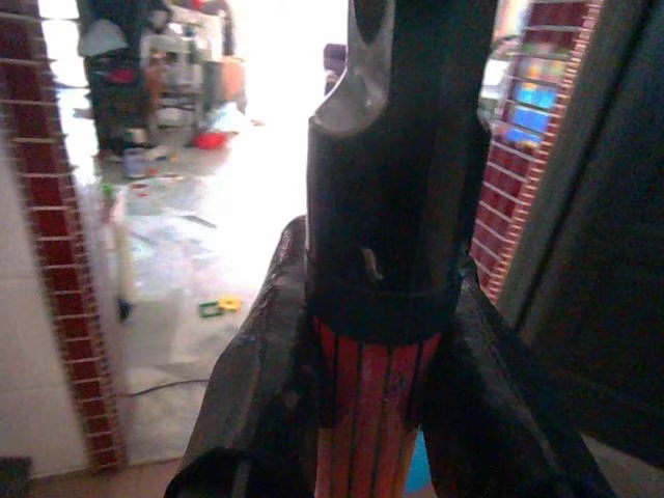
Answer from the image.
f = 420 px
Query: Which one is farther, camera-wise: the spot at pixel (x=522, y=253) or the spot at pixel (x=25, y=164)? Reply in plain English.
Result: That would be the spot at pixel (x=522, y=253).
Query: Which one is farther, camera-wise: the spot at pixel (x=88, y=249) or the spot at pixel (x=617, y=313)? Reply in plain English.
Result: That would be the spot at pixel (x=617, y=313).
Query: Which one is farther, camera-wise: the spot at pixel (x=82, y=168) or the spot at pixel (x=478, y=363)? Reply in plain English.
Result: That would be the spot at pixel (x=82, y=168).
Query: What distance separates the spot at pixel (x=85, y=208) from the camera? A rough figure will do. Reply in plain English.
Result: Maybe 65 centimetres.
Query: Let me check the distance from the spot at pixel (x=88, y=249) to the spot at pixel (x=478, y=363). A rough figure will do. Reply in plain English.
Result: 73 centimetres
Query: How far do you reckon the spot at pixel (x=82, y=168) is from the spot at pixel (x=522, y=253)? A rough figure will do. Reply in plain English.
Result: Roughly 87 centimetres.
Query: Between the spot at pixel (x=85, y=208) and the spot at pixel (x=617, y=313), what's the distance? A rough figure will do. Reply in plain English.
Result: It comes to 108 centimetres.
